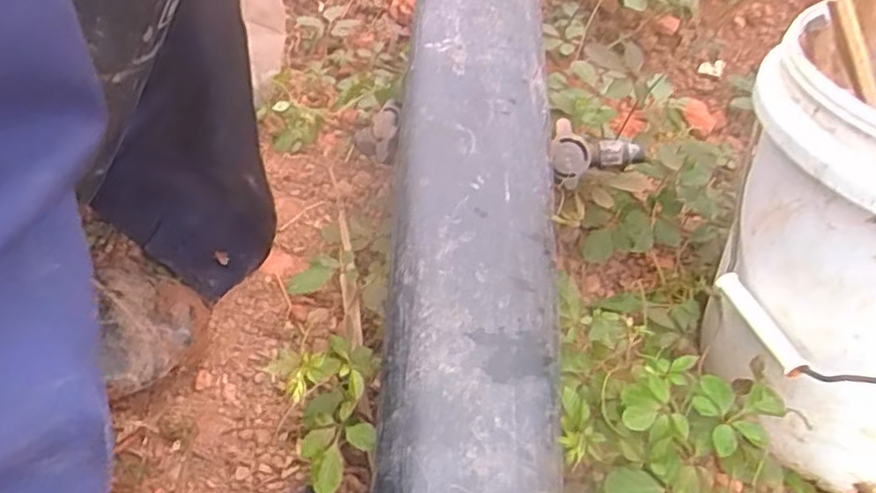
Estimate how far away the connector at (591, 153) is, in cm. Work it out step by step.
Edge pixels: (548, 154), (645, 154)
True size ≈ 6.7 cm
Size in the image = 645 - 548 = 97 px
Focal length ≈ 690 px
Depth = focal length * true size / size in the image = 690 * 6.7 / 97 = 47.7 cm
